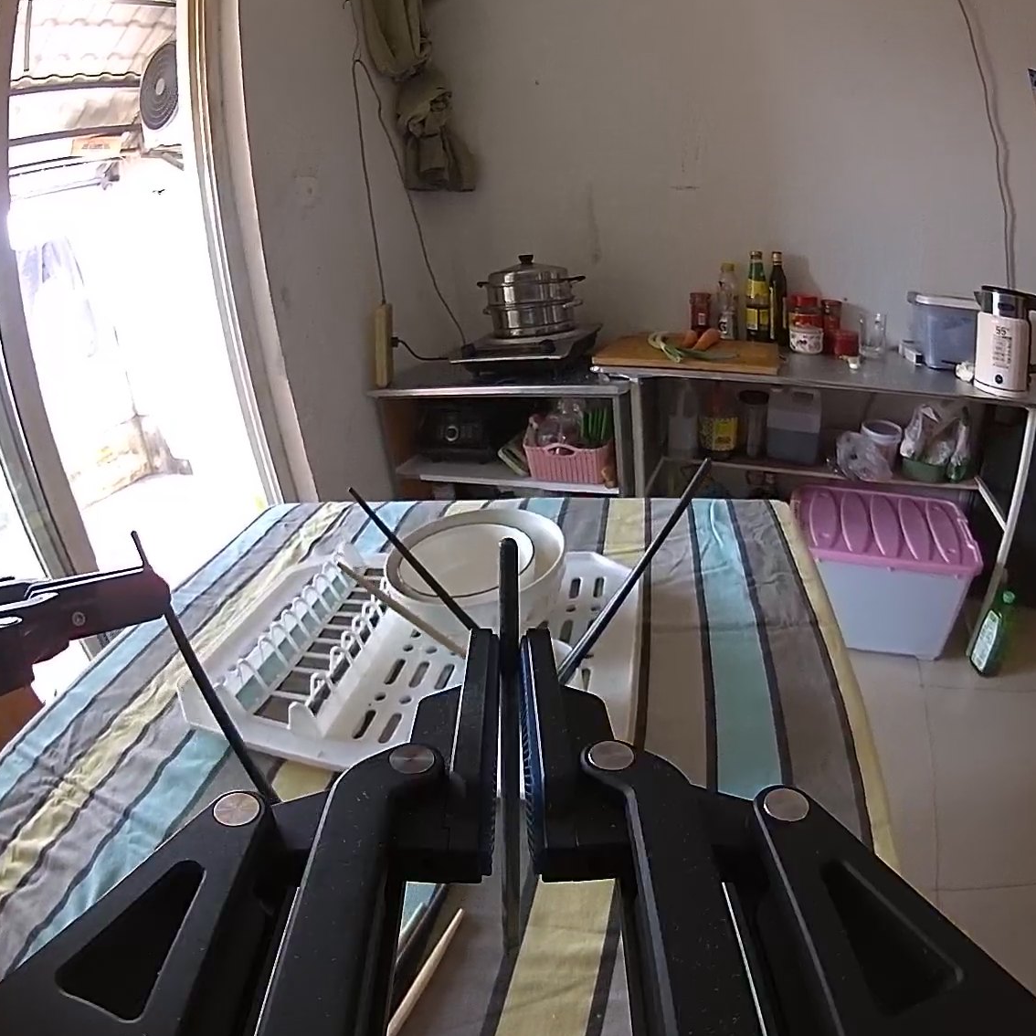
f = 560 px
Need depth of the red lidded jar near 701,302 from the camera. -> 147.9 cm.
